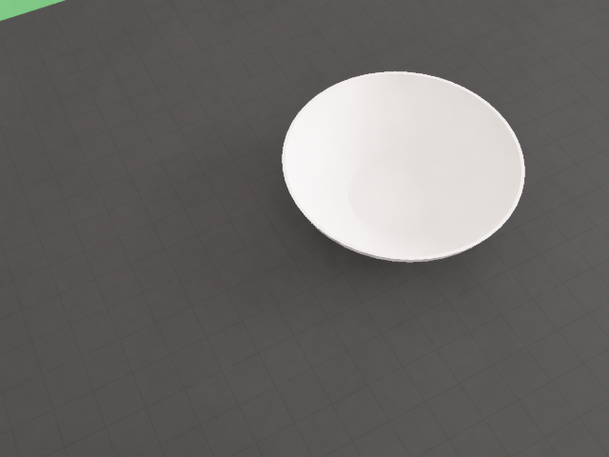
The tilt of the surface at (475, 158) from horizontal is 40 degrees.
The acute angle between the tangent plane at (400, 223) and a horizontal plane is 0 degrees.
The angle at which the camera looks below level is 57 degrees.
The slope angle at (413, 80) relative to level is 69 degrees.
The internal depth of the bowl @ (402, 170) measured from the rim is 35 millimeters.
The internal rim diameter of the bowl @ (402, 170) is 127 millimeters.
